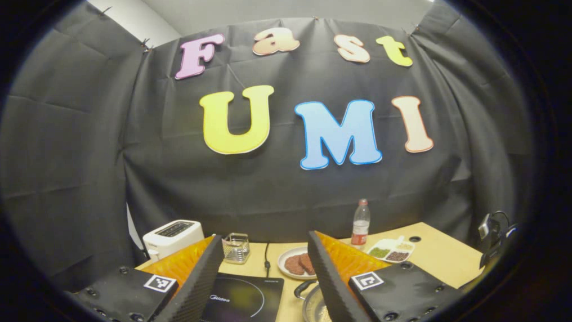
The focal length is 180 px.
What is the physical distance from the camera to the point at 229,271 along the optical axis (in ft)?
1.642

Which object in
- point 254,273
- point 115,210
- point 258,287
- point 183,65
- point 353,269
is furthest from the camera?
point 183,65

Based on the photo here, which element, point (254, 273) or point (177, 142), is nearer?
point (254, 273)

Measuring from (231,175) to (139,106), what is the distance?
751 millimetres

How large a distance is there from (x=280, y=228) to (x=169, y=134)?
747 mm

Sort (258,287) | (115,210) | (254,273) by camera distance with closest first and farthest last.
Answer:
(258,287) < (254,273) < (115,210)

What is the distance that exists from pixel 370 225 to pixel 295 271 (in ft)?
1.467

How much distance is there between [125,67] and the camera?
653mm

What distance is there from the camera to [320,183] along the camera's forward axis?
75.6 centimetres

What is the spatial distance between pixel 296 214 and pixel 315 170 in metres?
0.233

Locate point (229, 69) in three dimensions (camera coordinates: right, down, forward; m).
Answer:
(-0.271, -0.530, 0.771)

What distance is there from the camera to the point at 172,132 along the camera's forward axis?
0.750 m

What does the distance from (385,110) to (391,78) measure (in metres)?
0.244

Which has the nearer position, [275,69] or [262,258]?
[262,258]

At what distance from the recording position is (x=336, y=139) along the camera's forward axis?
75.9 centimetres

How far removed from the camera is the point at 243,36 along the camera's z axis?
0.788 m

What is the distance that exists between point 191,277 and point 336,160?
74.5cm

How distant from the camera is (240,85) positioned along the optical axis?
0.770 meters

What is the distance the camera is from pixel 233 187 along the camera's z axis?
754 millimetres

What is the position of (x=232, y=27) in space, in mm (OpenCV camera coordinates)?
(-293, -958, 798)

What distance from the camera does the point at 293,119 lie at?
76.5 centimetres

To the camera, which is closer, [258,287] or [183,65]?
[258,287]

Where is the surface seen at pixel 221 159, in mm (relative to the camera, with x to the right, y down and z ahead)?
(-282, -7, 752)
